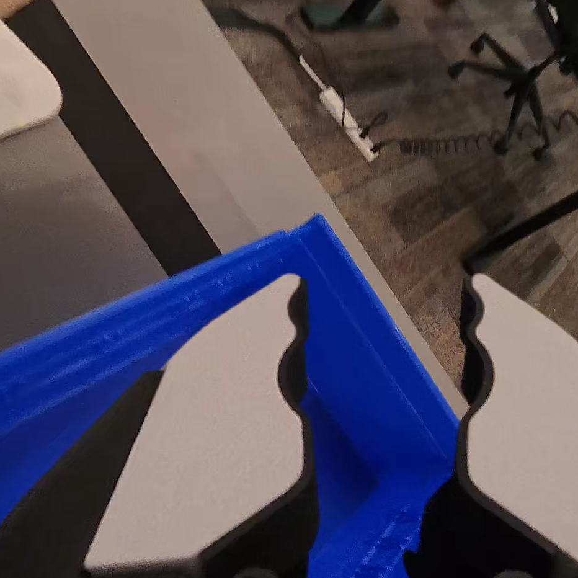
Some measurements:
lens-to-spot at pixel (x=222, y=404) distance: 9 centimeters
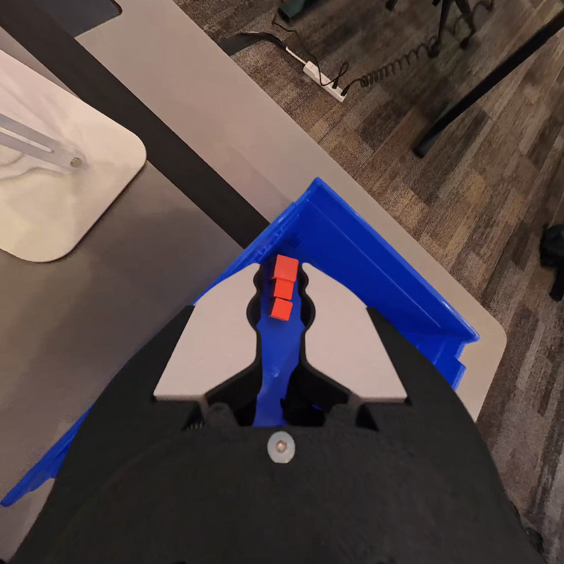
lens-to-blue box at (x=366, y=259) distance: 24 centimeters
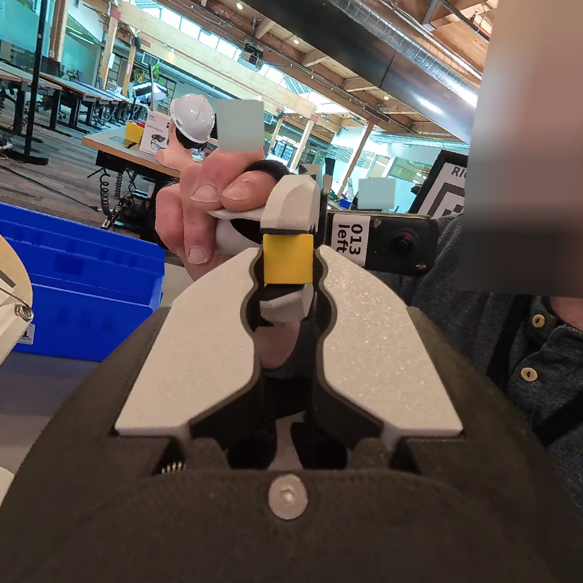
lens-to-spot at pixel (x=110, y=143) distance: 159 centimeters
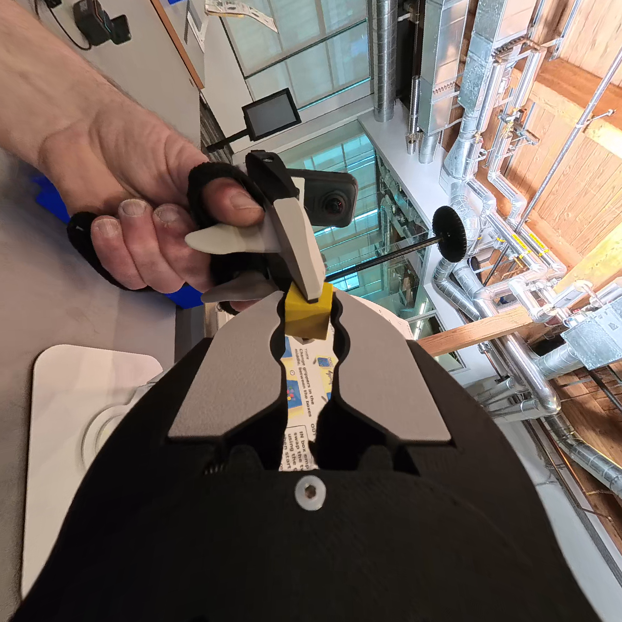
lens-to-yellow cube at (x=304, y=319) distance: 12 centimeters
